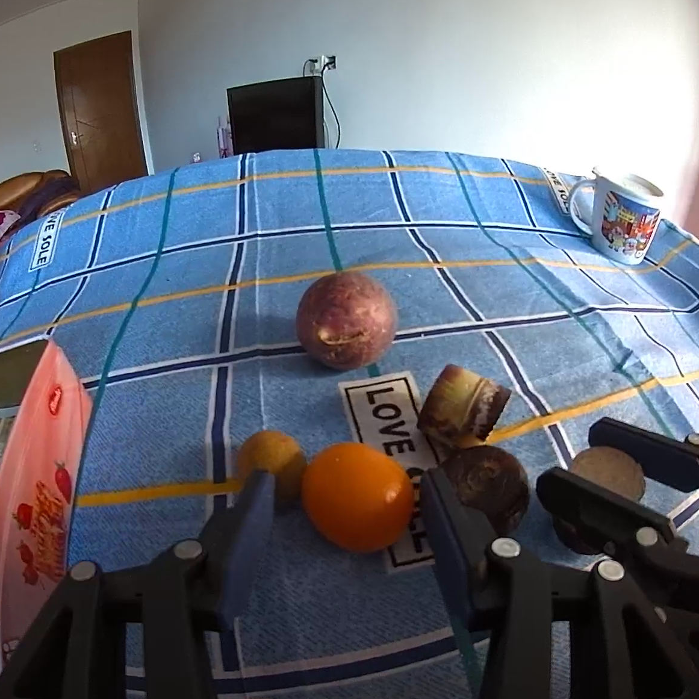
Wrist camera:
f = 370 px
**Which object has less sideways clearance from the picture's right border, the small yellow fruit at column 273, row 460 or the dark round fruit at column 489, row 484?**
The dark round fruit

**Making a two-panel strip of the orange at column 358, row 495 and the dark round fruit at column 489, row 484 arranged as they are in the photo, which panel goes on the right, the dark round fruit at column 489, row 484 or the orange at column 358, row 495?**
The dark round fruit

